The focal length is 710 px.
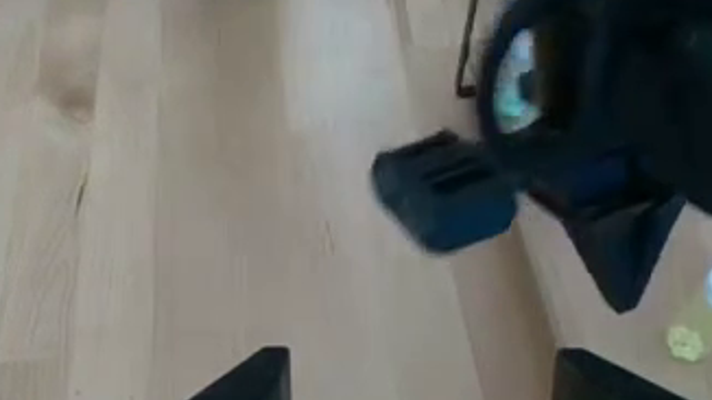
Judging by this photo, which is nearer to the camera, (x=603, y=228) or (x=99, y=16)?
(x=603, y=228)

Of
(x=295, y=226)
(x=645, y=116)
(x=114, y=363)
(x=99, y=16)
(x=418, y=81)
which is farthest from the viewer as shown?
(x=99, y=16)

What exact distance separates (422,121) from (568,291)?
0.19 meters

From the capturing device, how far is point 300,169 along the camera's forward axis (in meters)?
0.50

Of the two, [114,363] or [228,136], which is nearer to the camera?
[114,363]

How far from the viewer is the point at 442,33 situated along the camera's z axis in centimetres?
59.7

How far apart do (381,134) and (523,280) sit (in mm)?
153

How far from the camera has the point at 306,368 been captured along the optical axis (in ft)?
1.34

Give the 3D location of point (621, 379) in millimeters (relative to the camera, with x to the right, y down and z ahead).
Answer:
(34, 23, 89)

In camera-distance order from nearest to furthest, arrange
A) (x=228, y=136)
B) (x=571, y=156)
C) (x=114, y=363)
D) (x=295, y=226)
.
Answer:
(x=571, y=156)
(x=114, y=363)
(x=295, y=226)
(x=228, y=136)

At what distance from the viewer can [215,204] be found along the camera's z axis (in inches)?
18.96

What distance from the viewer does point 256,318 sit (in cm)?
42.8

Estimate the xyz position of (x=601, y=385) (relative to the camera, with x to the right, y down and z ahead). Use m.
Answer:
(0.031, 0.023, 0.087)

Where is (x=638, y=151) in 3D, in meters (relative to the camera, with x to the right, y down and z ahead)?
(0.091, -0.015, 0.230)

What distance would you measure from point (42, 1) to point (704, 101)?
0.57 meters

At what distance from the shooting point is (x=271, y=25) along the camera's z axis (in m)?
0.60

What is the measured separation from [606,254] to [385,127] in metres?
0.27

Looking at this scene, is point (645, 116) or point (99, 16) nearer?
point (645, 116)

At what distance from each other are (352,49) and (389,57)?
31 millimetres

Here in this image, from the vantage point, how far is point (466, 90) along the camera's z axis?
1.806 feet

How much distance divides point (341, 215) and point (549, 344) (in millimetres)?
158

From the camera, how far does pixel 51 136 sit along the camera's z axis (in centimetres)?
51.7

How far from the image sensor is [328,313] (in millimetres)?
431
